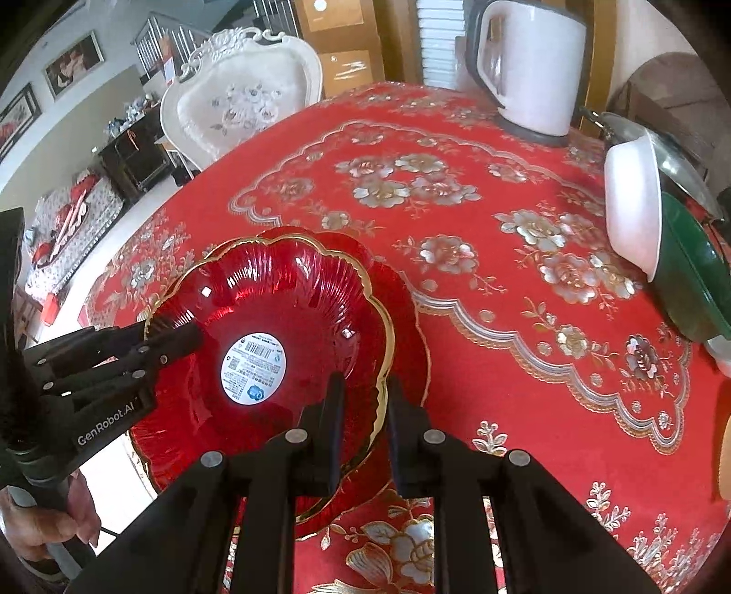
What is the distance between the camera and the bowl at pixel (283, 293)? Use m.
0.168
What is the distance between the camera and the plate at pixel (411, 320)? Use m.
0.139
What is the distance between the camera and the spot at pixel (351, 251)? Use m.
0.165
